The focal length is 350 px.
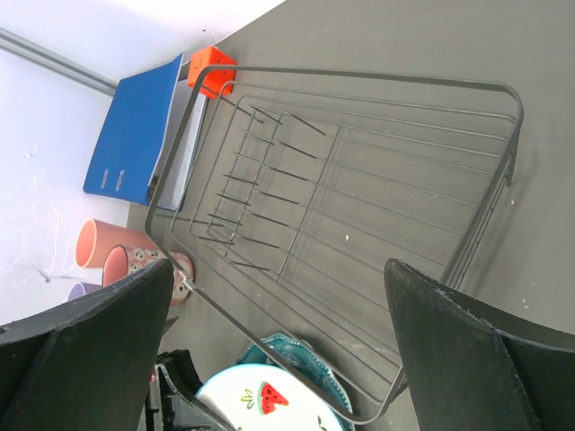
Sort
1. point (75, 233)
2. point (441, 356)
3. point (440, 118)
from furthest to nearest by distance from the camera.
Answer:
1. point (75, 233)
2. point (440, 118)
3. point (441, 356)

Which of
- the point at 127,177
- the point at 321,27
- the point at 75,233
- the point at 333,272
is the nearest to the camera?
the point at 333,272

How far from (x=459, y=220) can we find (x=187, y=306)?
0.444 m

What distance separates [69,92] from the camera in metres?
0.803

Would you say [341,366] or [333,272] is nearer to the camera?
[341,366]

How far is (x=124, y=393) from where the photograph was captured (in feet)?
0.338

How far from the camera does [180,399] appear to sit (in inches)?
15.23

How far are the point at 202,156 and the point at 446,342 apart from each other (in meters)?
0.608

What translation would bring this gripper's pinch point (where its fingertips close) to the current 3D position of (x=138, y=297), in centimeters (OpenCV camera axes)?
(-4.4, 0.5, -3.6)

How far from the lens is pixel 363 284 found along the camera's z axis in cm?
38.4

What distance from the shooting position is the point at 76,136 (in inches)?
32.01

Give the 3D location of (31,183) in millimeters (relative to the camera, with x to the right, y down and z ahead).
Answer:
(-546, -75, 743)

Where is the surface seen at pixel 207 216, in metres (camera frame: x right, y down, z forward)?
(-0.135, -0.003, 0.600)

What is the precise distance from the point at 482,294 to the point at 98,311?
31.1 centimetres

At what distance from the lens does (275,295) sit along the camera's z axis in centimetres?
46.4

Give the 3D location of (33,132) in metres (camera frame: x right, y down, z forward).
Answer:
(-0.546, -0.185, 0.749)

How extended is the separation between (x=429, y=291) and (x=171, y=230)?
0.623 m

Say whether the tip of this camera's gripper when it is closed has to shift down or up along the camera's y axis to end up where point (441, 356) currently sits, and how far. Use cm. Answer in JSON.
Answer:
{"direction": "down", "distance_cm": 1.8}

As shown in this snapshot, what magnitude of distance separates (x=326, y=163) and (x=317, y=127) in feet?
0.192

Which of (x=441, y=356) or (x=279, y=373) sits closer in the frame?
(x=441, y=356)

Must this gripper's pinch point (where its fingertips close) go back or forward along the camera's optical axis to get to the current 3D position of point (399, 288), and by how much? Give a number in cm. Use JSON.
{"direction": "back", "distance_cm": 1.9}

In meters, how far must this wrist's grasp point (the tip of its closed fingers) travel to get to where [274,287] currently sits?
0.328

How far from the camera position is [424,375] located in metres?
0.107

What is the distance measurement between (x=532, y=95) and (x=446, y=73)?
87mm

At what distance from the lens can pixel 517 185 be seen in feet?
1.000

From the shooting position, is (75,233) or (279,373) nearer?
(279,373)

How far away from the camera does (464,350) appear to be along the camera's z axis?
84 millimetres
